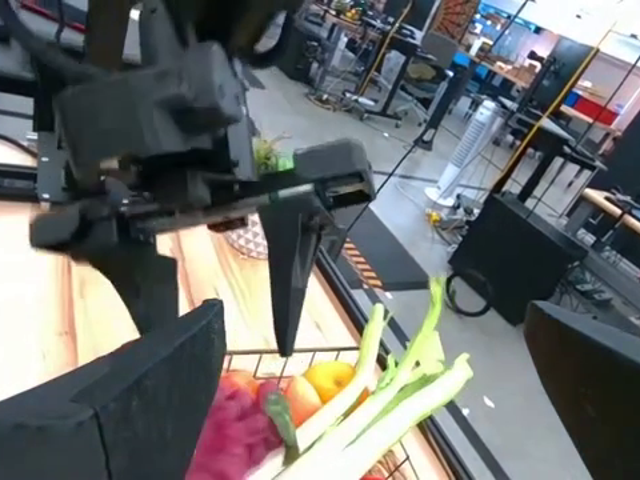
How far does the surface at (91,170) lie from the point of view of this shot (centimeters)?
I'd say 18.1 centimeters.
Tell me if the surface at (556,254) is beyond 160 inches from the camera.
No
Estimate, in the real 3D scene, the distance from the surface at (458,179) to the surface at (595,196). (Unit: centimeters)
133.1 centimeters or so.
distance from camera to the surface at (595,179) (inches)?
Looks like 122.8 inches.
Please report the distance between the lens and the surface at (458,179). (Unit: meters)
It's roughly 3.596 meters from the lens.
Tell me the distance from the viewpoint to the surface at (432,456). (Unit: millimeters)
Around 548 millimeters.
